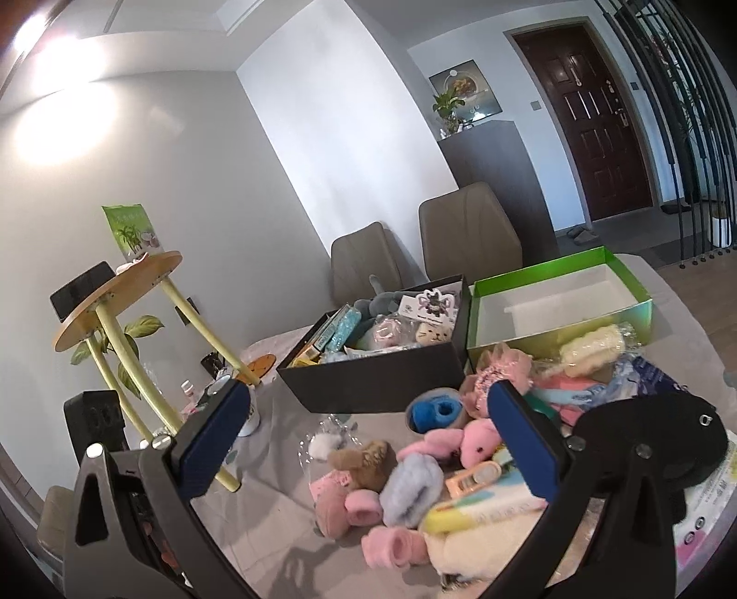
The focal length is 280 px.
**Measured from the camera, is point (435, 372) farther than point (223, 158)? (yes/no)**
No

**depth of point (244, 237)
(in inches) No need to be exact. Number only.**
49

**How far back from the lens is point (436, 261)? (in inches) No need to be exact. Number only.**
51

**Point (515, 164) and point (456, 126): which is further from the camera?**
point (456, 126)

